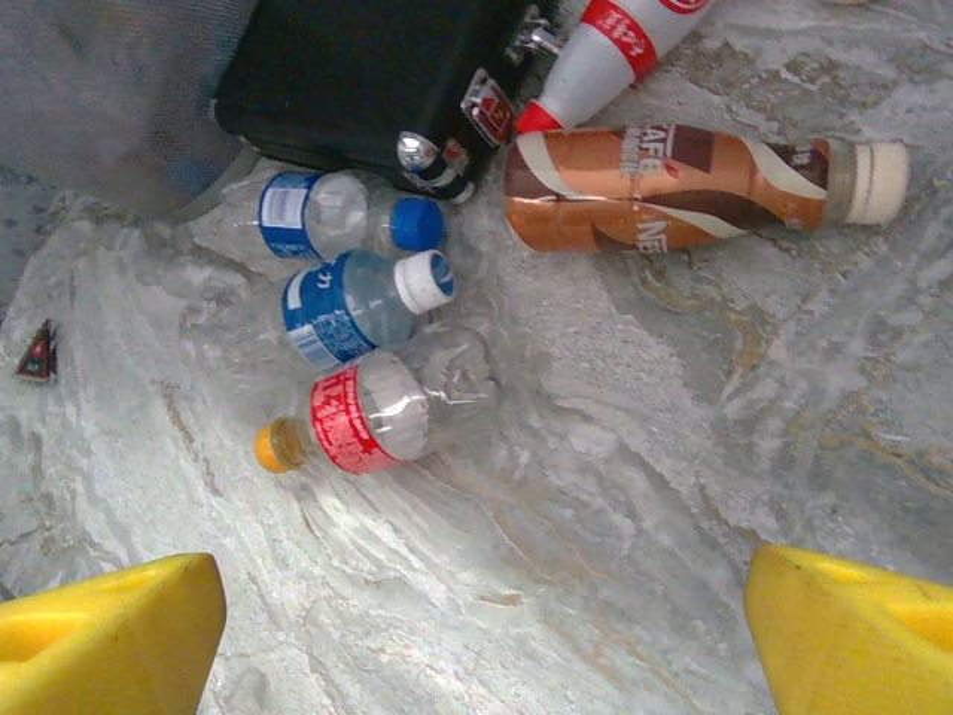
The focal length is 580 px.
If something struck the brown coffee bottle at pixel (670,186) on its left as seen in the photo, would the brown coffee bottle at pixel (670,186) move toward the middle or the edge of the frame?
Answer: the edge
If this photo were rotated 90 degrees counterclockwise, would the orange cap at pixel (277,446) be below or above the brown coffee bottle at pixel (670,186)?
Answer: below
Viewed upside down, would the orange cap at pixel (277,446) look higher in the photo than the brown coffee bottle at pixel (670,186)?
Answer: yes
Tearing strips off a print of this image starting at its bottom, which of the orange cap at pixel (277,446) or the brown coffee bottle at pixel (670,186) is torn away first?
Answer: the orange cap
